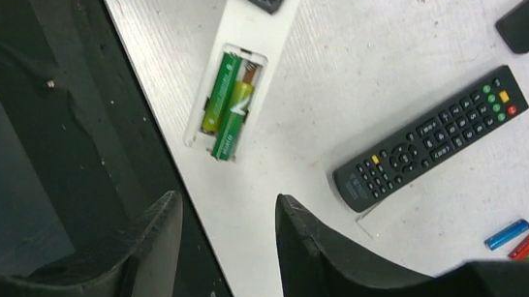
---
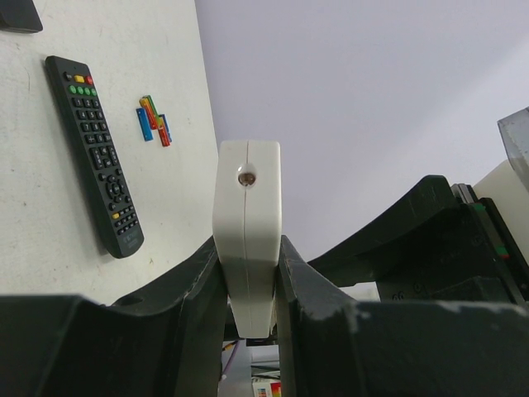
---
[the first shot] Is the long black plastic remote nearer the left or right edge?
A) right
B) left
A
